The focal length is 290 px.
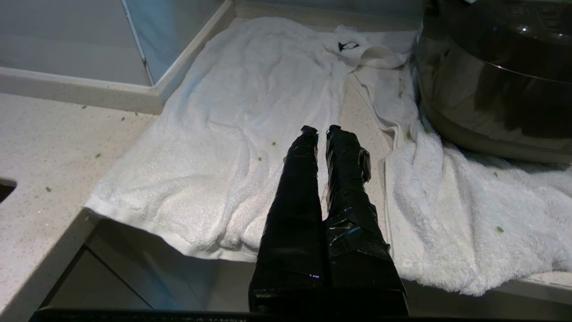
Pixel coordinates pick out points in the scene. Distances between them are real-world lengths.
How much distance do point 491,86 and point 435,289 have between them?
0.249 m

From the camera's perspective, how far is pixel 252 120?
1.516 feet

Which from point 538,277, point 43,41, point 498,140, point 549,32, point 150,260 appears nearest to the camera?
point 549,32

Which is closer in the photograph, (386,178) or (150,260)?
(386,178)

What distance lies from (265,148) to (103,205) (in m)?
0.213

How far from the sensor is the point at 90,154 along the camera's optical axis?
0.410m

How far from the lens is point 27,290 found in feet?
0.976

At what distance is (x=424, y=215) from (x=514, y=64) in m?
0.186

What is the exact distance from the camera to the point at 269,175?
387mm

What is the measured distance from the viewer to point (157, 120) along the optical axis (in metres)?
0.443

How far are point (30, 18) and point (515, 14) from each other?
59.3cm

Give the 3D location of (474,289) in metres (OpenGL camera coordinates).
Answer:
(0.199, -0.129, -0.304)

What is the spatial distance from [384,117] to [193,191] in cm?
32.1

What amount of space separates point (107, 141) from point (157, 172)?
0.113 metres

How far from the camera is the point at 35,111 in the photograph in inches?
18.35

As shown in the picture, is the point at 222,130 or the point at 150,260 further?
the point at 150,260

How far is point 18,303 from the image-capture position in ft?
0.953

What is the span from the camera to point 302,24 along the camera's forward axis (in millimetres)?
697

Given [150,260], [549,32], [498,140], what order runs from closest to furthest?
[549,32] → [498,140] → [150,260]

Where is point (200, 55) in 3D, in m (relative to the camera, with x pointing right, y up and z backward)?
(-0.162, 0.213, -0.558)

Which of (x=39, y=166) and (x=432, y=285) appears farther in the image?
(x=39, y=166)

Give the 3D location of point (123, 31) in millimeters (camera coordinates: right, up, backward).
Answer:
(-217, 181, -389)

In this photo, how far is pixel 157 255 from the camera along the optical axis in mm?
517
